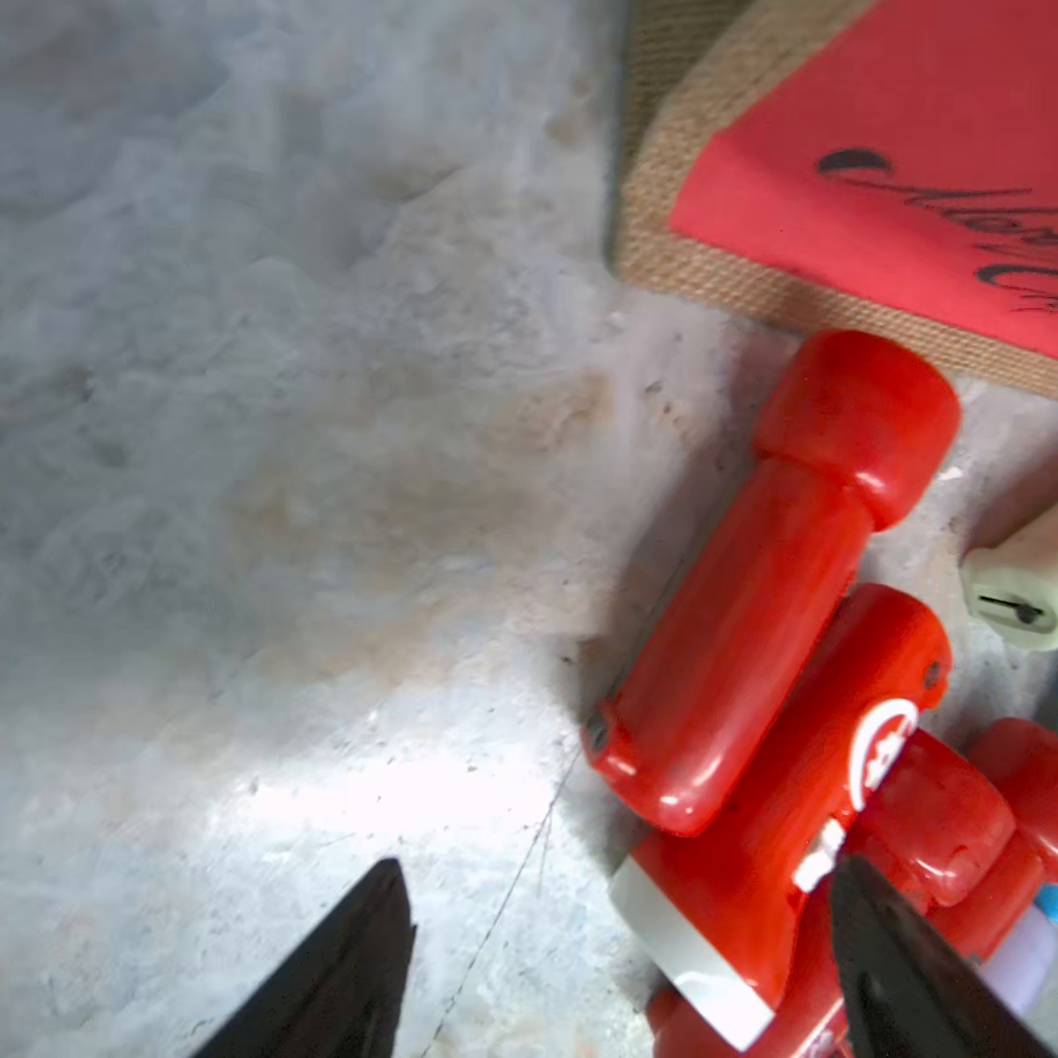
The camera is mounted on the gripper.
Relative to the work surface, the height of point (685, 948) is 4 centimeters.
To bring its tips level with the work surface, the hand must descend 6 centimeters.
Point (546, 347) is 0 centimeters above the work surface.
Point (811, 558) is 3 centimeters above the work surface.
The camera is 14 centimeters above the work surface.
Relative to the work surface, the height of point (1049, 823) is 4 centimeters.
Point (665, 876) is 3 centimeters above the work surface.
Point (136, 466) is 0 centimeters above the work surface.
